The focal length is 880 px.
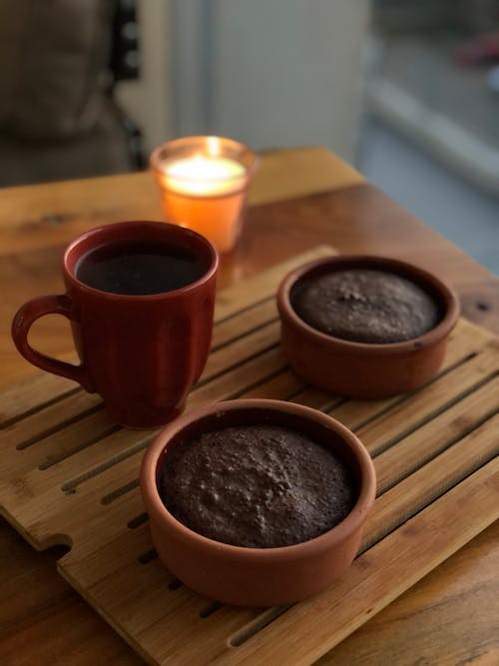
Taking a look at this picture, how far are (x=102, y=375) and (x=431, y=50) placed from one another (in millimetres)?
2228

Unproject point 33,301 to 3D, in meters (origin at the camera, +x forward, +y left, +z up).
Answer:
(0.63, 0.16, 0.02)

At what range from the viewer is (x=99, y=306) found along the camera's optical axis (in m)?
0.61

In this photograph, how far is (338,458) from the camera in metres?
0.60

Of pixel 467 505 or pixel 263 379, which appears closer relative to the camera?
pixel 467 505

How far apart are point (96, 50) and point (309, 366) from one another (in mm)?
1146

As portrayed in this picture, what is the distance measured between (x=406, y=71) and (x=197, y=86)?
28.5 inches

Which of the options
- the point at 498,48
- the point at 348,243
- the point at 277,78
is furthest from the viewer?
the point at 498,48

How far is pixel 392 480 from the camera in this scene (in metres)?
0.64

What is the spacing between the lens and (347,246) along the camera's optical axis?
1.00m

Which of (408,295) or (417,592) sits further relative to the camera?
(408,295)

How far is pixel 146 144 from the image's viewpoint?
2379 millimetres

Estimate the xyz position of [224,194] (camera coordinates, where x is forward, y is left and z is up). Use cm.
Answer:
(94, 3, 15)

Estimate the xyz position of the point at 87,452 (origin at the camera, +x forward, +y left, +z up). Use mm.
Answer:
(659, 122, -90)

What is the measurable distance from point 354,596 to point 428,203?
6.10ft

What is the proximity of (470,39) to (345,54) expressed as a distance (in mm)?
770

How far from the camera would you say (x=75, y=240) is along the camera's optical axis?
0.67 metres

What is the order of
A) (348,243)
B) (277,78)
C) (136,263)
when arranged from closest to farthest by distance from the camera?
(136,263) → (348,243) → (277,78)

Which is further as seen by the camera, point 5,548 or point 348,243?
point 348,243

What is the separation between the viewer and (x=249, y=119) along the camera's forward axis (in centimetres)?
221

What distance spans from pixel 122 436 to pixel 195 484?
5.4 inches

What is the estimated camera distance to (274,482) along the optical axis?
0.56 metres

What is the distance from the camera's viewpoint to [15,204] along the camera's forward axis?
1034 millimetres
